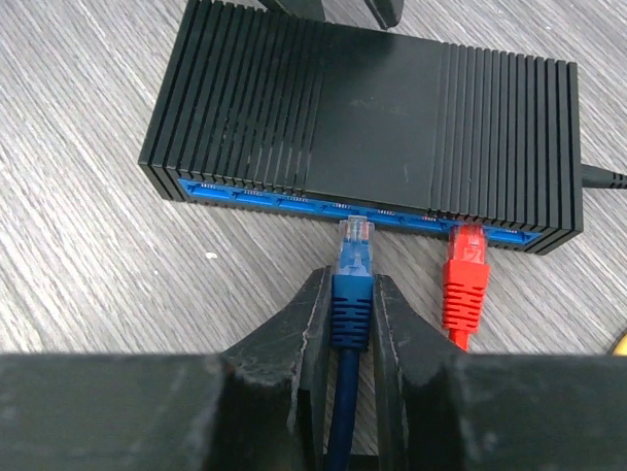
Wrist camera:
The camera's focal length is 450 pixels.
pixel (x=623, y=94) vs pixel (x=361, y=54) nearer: pixel (x=361, y=54)
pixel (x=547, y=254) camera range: 15.7 centimeters
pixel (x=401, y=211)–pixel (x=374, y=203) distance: 1.0 centimeters
